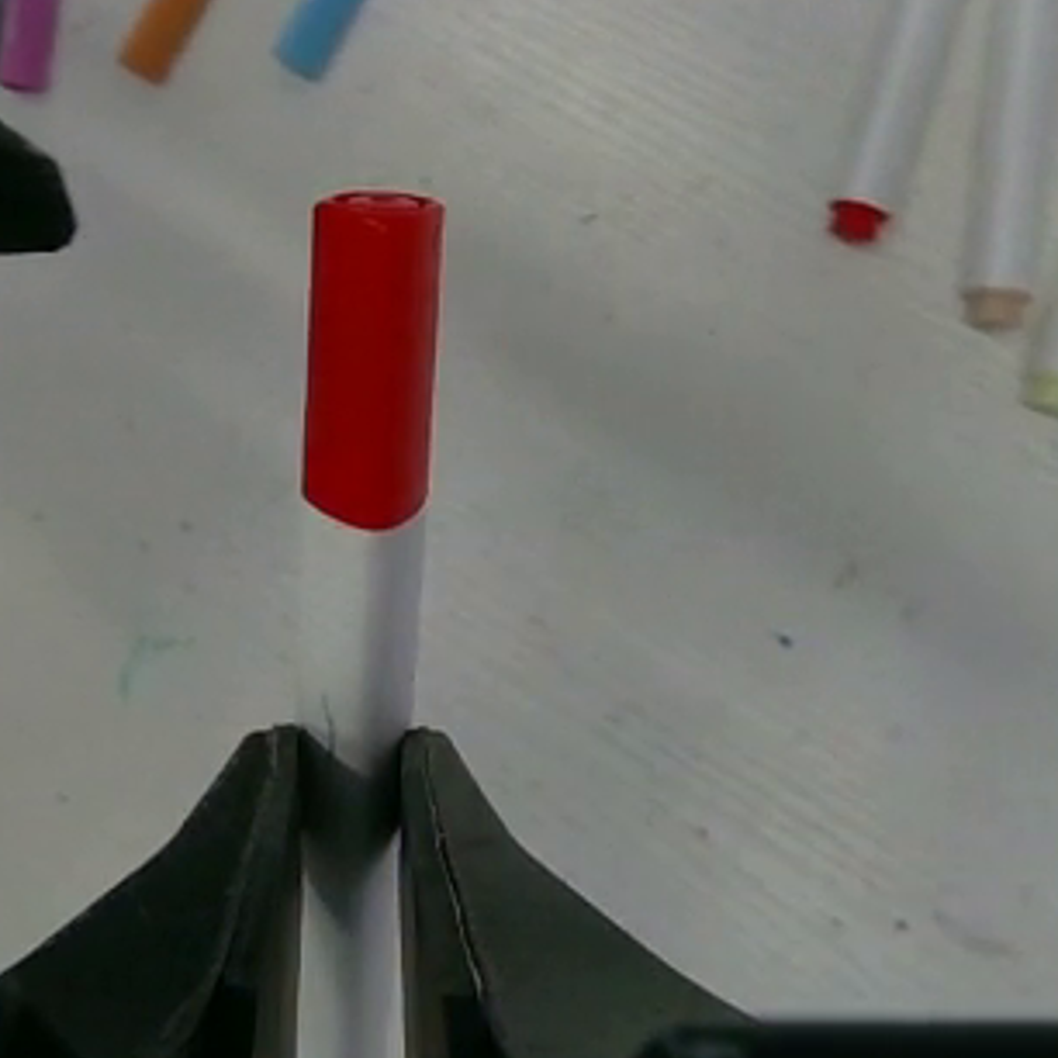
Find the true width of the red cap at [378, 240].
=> Approximately 0.5 in.
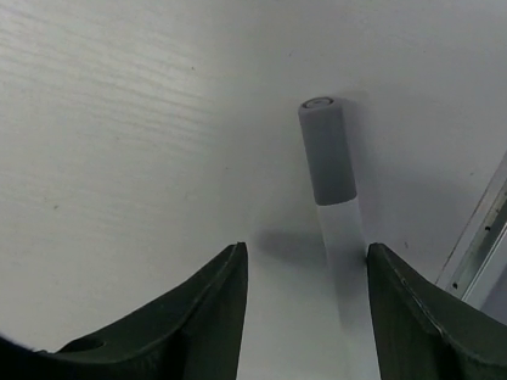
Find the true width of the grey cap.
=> Approximately 0.5 in.
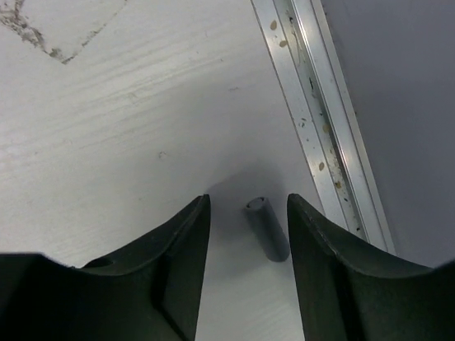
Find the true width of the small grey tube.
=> Approximately 0.5 in.
